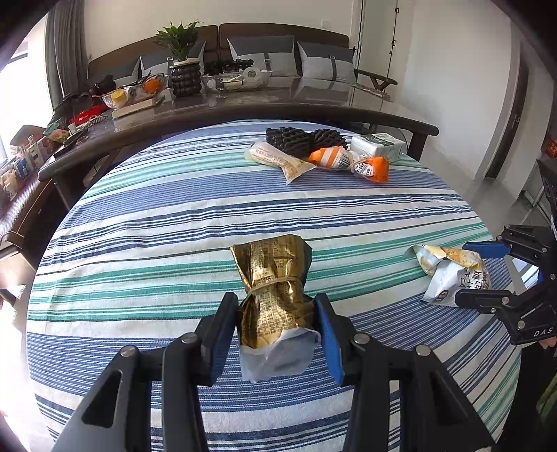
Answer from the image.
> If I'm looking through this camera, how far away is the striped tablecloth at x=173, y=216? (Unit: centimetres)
About 20.6 cm.
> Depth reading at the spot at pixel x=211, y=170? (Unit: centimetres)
About 26.6 cm.
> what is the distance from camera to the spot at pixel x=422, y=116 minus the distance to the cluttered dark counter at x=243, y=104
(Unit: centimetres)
About 138.9 cm.
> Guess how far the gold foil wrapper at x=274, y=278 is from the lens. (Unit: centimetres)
About 11.7 cm.
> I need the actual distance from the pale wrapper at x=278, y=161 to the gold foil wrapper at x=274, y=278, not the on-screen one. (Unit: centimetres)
About 17.1 cm.
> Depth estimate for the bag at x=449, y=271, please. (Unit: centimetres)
About 13.5 cm.
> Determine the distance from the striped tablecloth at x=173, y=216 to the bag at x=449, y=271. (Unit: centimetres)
About 26.8 cm.
